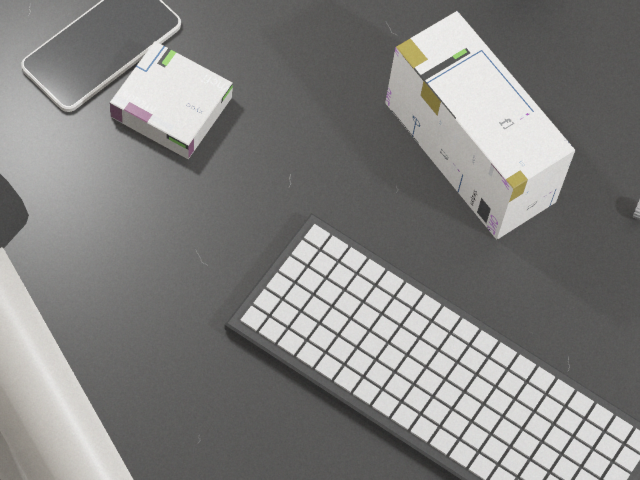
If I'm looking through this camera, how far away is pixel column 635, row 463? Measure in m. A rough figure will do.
1.7 m
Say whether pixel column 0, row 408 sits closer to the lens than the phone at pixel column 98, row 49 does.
yep
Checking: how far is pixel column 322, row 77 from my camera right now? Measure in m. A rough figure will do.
1.8 m
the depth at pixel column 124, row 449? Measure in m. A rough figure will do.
1.7 m
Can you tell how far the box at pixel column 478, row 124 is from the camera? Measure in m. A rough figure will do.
1.7 m
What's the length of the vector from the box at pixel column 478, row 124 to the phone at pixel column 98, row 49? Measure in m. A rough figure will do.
0.4 m
